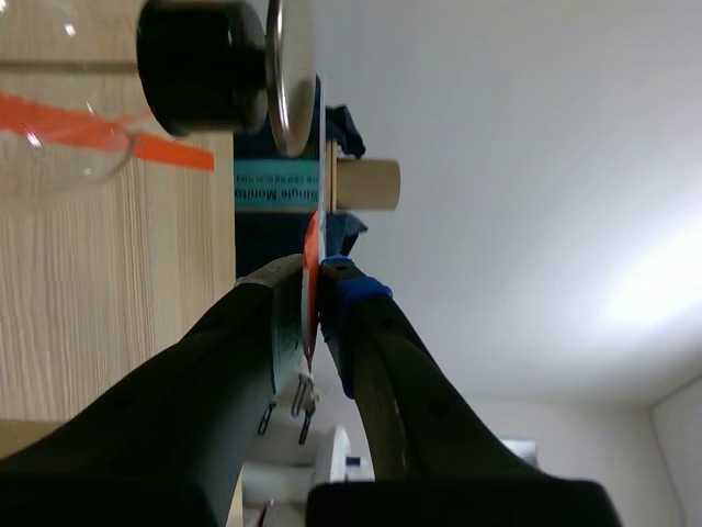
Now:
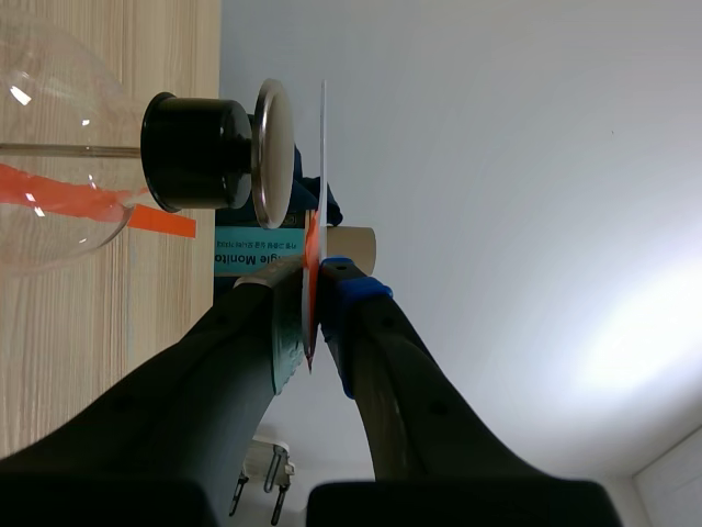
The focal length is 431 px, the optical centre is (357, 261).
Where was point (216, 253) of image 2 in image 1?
[236, 187]
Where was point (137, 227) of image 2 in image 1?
[153, 161]
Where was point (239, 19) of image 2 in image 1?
out of view
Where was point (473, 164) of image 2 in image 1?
[505, 90]
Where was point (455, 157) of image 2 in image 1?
[486, 83]
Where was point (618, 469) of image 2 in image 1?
[634, 401]
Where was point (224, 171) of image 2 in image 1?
[234, 86]
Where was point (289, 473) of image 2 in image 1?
[314, 400]
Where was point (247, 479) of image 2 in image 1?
[275, 404]
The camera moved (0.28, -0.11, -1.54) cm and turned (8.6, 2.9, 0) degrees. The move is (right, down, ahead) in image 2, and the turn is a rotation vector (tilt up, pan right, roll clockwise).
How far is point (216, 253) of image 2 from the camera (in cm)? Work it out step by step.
Same point in image 1: (236, 187)
Lens distortion: small
Without the rotation = (236, 187) rotated by (-8.6, -2.9, 0) degrees = (214, 252)
Disparity in x = 214 − 216 = -2 px, too small to triangulate
Depth by eye ≈ 59.1 cm
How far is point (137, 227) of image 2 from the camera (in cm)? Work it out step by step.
Same point in image 1: (153, 161)
Lens distortion: small
Without the rotation = (153, 161) rotated by (-8.6, -2.9, 0) degrees = (131, 226)
Disparity in x = 131 − 137 = -6 px, too small to triangulate
Depth by eye ≈ 35.6 cm
